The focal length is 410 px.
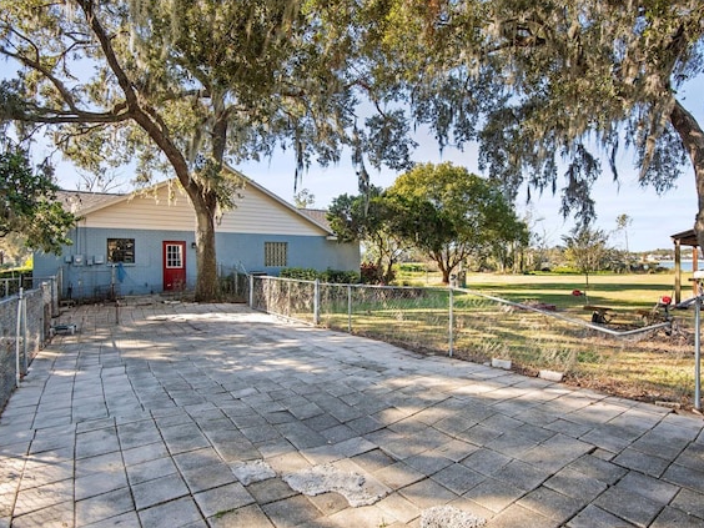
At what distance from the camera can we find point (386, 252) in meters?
17.9

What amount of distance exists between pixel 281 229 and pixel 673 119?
13.4 m

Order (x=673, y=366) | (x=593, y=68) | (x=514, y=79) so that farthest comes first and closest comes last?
(x=514, y=79)
(x=593, y=68)
(x=673, y=366)

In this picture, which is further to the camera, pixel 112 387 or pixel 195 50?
pixel 195 50

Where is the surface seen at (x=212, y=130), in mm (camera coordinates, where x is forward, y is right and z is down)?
(11425, -3824, -3682)

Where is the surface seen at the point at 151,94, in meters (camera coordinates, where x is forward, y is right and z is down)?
(9.77, -4.69, -3.98)

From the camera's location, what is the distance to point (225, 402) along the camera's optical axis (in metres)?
3.87

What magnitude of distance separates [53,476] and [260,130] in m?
11.1

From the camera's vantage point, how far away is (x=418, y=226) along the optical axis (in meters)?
16.4

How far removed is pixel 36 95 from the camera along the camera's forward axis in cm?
1130

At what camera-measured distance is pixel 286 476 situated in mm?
2492

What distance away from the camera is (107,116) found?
10879 millimetres

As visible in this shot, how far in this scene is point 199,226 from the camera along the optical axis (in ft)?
41.9

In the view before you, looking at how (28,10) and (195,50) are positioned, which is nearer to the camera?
(195,50)

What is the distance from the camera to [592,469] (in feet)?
8.09

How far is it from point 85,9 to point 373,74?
6.13 meters

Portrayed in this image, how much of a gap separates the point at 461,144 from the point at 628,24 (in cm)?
421

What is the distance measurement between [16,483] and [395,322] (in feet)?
21.7

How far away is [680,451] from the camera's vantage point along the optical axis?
268 centimetres

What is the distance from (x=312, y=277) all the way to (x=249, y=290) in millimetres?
3922

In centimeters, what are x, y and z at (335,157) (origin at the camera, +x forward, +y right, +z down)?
(1123, -45, -290)

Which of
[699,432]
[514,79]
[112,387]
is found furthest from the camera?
[514,79]
